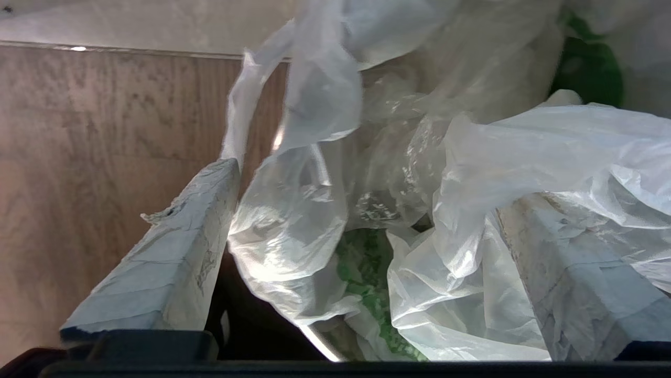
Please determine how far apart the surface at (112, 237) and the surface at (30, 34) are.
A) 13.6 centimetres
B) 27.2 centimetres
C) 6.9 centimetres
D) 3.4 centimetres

B) 27.2 centimetres

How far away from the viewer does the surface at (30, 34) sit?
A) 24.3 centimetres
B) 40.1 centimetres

B) 40.1 centimetres

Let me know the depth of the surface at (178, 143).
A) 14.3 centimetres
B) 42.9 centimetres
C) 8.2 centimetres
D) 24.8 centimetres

B) 42.9 centimetres

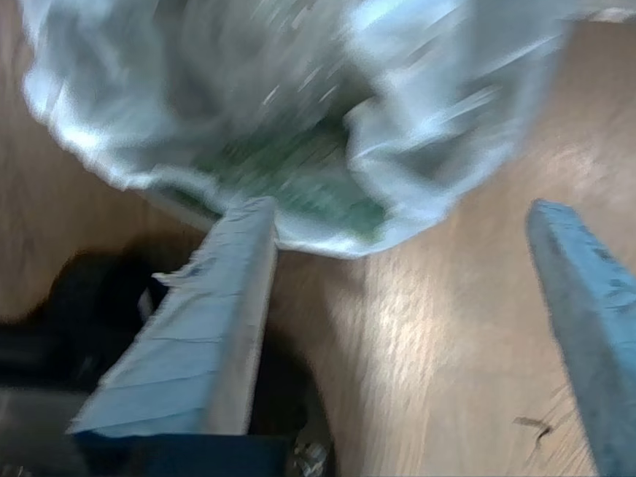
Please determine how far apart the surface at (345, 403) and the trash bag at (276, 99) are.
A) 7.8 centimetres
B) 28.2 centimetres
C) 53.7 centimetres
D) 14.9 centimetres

C) 53.7 centimetres

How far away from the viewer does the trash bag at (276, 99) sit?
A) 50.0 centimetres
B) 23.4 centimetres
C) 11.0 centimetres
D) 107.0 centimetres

B) 23.4 centimetres

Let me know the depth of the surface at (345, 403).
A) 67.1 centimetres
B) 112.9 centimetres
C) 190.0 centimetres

A) 67.1 centimetres

